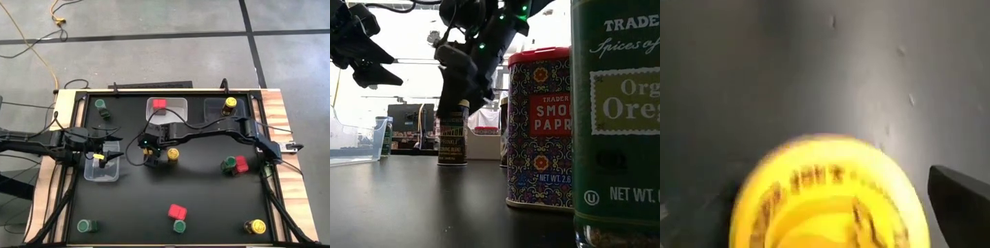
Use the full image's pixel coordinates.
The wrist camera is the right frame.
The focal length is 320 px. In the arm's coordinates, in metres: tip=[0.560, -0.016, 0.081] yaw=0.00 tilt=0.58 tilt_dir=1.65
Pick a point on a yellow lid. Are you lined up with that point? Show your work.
Yellow lid: at (829, 219)
Spot straight below the gripper: (840, 177)
Offset right in the image ≈ -0.005 m
Offset up in the image ≈ -0.011 m
Image right, in the arm's axes = (cos(yaw), sin(yaw)) = (cos(0.00), sin(0.00)) = (1.000, 0.000)
Image up, in the arm's axes = (-sin(yaw), cos(yaw)) = (0.000, 1.000)
Move = offset right * image right + offset up * image up = -0.005 * (1.000, 0.000) + (-0.011) * (0.000, 1.000) = (-0.005, -0.011) m
Goal = tip + move = (0.560, -0.016) + (-0.005, -0.011) = (0.555, -0.027) m
Length of the move = sqrt((-0.005)^2 + (-0.011)^2) = 0.012 m
Lined up (within 0.02 m)? 0.012 < 0.02, so yes
